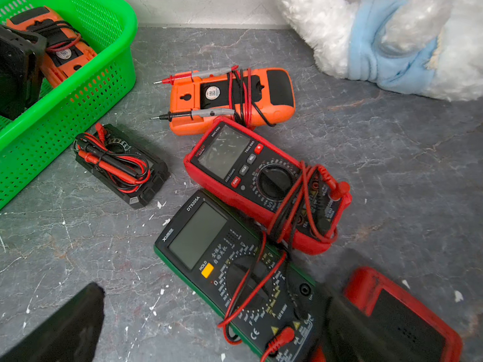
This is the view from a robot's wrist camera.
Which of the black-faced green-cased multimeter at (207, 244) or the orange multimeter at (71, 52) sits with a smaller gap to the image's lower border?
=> the black-faced green-cased multimeter
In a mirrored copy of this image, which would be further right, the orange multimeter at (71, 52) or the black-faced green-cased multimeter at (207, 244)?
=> the orange multimeter
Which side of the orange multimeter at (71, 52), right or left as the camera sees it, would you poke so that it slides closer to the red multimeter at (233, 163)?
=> left
